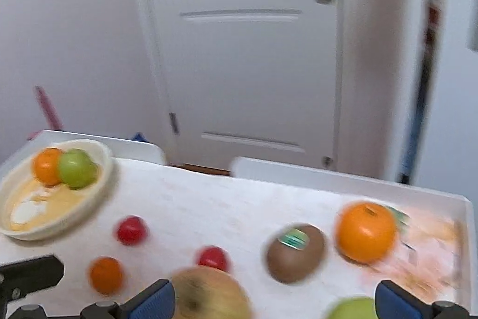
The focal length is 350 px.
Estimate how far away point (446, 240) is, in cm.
32.4
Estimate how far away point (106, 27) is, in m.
1.079
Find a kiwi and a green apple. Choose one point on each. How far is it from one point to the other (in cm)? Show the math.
Kiwi: pixel (295, 253), depth ≈ 29.6 cm
Green apple: pixel (76, 169), depth ≈ 40.2 cm
Gap in the image plane ≈ 29.2 cm
Depth gap = 40.2 − 29.6 = 10.6 cm
Straight-line distance = √(gap in the image plane² + depth gap²) = √(29.2² + 10.6²) = 31.1 cm
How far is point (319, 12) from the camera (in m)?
1.032
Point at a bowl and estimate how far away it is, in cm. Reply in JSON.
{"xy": [16, 190], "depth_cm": 42.4}
